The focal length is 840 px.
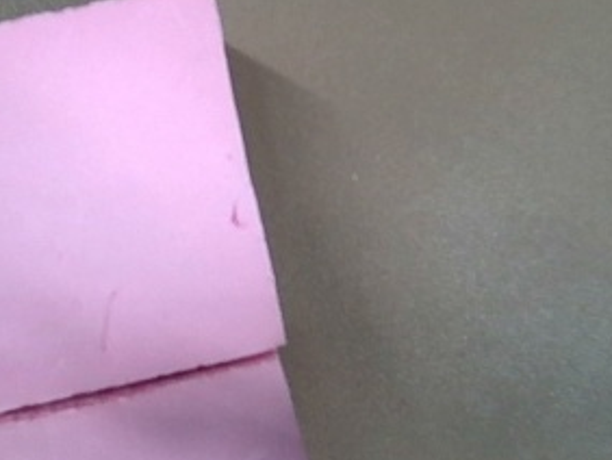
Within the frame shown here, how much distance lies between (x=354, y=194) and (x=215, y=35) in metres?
0.075

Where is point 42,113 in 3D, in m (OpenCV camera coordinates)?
(-0.043, -0.019, 0.135)

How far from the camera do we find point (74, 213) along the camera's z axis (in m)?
0.137

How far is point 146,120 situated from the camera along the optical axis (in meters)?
0.137

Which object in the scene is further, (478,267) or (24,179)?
(478,267)

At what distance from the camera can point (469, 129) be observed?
20.7 cm

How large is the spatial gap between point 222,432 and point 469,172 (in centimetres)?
9.6

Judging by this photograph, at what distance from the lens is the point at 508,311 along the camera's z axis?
8.38 inches

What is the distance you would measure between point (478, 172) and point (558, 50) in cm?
3.4

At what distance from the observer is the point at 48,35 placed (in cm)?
13.4

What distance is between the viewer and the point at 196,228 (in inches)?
5.54

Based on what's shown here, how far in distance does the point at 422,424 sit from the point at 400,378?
13mm

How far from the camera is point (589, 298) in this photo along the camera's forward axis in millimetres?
215

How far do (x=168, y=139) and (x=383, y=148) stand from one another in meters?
0.078

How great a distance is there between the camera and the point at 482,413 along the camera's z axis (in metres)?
0.215

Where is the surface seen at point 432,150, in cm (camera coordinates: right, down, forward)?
(3.0, -1.9, 20.6)

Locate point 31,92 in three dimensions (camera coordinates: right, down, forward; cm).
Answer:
(-4.5, -2.3, 13.4)

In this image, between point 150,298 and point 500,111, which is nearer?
point 150,298

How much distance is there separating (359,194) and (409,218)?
0.044ft

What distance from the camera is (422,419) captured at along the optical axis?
0.212 metres
